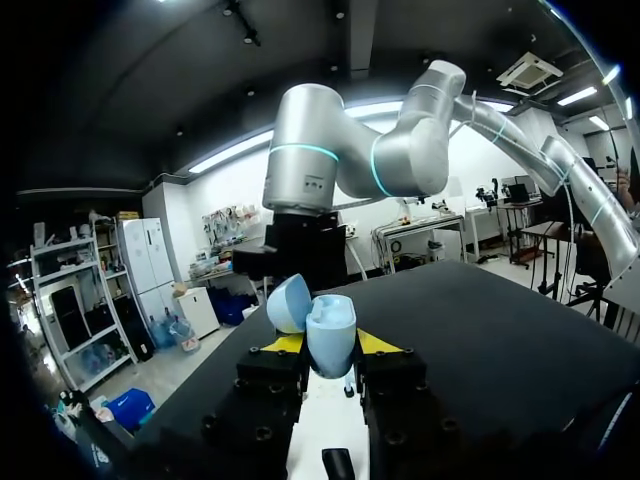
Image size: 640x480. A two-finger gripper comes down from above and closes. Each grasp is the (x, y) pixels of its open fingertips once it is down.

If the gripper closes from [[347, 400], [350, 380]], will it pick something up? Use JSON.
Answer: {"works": true}

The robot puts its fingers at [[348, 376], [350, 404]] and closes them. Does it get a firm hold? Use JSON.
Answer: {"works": true}

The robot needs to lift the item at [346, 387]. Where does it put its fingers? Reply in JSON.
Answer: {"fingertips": [[347, 402], [350, 378]]}

